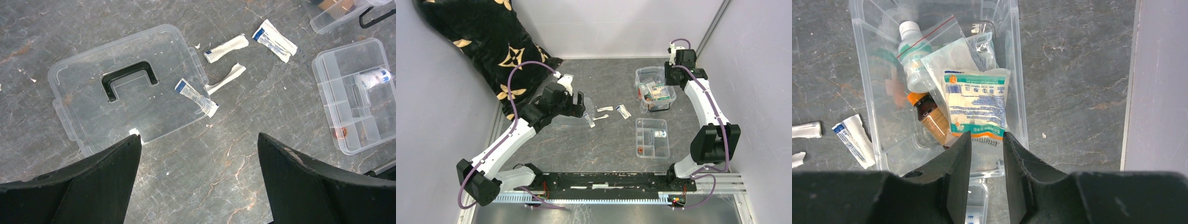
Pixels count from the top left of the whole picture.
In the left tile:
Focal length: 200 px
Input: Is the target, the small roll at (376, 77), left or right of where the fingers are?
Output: Right.
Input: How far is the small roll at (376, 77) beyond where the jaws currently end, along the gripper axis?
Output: ~21.9 cm.
